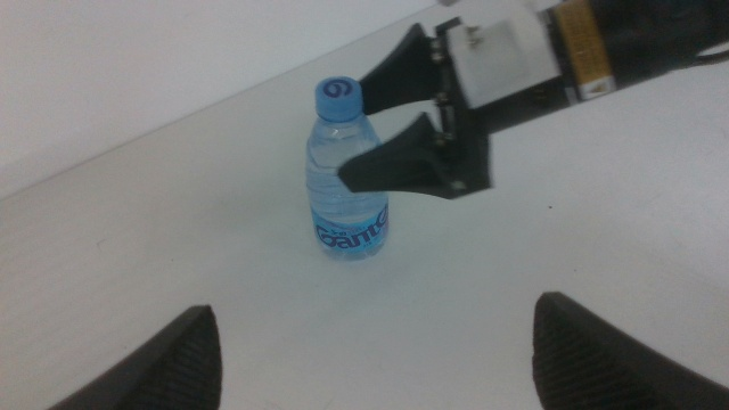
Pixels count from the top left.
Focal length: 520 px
| the bottle @ (347, 171) distance (gripper tips) | 0.20 metres. |
